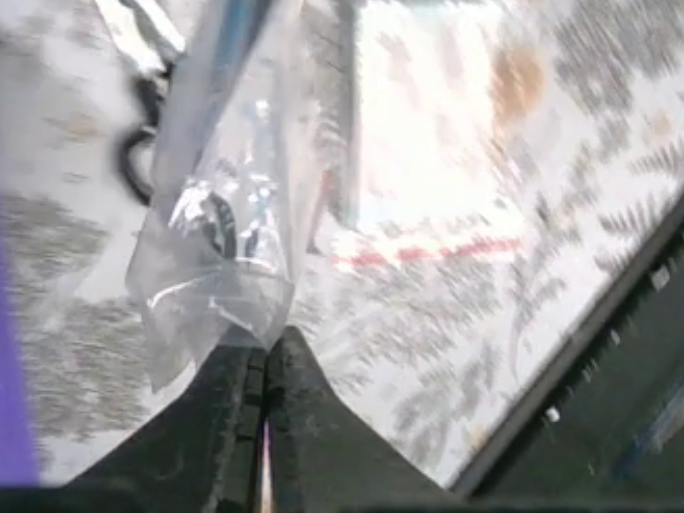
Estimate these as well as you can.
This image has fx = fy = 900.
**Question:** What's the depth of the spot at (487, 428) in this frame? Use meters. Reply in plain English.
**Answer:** The spot at (487, 428) lies at roughly 0.431 m from the camera.

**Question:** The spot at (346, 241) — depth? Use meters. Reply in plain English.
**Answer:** The estimated depth of the spot at (346, 241) from the camera is 0.369 m.

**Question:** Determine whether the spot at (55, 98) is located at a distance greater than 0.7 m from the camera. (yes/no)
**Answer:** no

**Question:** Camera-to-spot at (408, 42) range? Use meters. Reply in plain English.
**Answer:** The spot at (408, 42) sits 0.359 m from the camera.

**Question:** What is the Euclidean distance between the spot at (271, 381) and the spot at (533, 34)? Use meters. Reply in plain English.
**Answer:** The estimated distance from the spot at (533, 34) to the spot at (271, 381) is 0.308 m.

